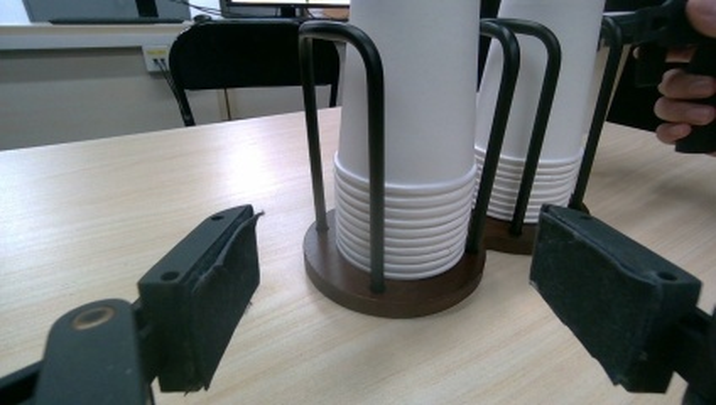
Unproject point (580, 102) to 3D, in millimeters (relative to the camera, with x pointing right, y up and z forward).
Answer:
(130, 59, 213)

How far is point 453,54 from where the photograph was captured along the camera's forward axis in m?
0.149

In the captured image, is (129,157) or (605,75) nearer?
(605,75)

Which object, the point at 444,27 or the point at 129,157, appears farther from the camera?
the point at 129,157

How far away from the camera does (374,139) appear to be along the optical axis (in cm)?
14.5

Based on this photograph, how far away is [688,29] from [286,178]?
30.8 cm

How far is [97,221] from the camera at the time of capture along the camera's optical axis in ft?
0.860

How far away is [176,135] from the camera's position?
0.440 meters

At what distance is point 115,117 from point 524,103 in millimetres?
1469

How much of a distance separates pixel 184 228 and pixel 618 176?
1.226 feet

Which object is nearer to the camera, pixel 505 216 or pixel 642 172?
pixel 505 216

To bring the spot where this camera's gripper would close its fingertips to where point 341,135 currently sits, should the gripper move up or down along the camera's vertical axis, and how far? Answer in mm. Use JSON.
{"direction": "up", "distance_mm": 40}

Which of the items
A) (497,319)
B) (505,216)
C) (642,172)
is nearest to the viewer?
(497,319)

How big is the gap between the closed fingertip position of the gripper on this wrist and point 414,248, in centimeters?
7.0

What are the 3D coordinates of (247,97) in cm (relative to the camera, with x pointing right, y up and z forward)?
(-45.3, 43.3, 149.7)

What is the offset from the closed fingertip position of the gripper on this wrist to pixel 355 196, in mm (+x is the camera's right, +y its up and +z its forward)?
(-11, 10, 66)

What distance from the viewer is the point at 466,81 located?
159 mm

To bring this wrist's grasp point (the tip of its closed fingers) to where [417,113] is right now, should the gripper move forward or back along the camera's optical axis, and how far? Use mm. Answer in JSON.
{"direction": "forward", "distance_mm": 41}

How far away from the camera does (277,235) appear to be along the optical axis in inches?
9.76

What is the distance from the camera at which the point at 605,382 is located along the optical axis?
0.490 feet

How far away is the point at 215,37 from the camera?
0.880m

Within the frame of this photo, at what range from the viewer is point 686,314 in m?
0.061

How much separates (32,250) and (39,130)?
1.318 m

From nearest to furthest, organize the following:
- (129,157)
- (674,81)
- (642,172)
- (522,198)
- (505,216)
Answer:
(522,198)
(505,216)
(674,81)
(642,172)
(129,157)

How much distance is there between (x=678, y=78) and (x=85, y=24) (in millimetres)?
1623

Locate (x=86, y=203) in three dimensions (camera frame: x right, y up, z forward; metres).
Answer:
(-0.213, 0.000, 0.286)

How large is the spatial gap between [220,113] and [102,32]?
44.5cm
